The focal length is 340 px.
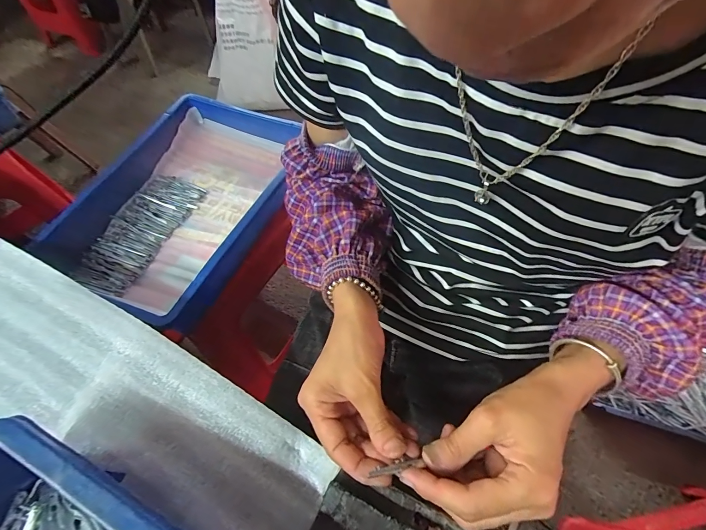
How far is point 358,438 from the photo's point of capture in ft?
0.85

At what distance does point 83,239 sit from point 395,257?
0.54m

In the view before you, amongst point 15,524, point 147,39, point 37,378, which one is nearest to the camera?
point 15,524

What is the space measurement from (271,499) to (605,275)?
31.6 centimetres

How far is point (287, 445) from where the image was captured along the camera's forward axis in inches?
11.04

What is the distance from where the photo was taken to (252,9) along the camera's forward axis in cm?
112.7

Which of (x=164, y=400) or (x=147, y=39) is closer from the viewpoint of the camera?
(x=164, y=400)

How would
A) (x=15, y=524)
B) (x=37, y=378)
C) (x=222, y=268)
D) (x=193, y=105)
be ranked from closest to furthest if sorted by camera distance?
(x=15, y=524)
(x=37, y=378)
(x=222, y=268)
(x=193, y=105)

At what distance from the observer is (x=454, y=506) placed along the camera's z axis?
205 mm

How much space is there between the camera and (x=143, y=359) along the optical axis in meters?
0.31

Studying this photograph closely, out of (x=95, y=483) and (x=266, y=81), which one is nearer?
(x=95, y=483)

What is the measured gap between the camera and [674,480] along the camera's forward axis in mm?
775

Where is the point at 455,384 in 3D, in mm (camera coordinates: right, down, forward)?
(106, 123, 352)

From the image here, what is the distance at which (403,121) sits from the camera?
0.24m

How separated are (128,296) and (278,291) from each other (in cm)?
53.7

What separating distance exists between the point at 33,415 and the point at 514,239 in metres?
0.42

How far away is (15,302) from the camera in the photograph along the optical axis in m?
0.33

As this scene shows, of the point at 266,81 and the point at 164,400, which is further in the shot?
the point at 266,81

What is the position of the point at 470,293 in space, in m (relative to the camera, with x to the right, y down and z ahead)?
(0.122, 0.030, 0.354)

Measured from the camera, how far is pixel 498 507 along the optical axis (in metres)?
0.20

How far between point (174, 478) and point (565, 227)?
34.2 centimetres

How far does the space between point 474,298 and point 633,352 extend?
0.437 ft

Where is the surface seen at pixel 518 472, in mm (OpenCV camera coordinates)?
(100, 125, 206)
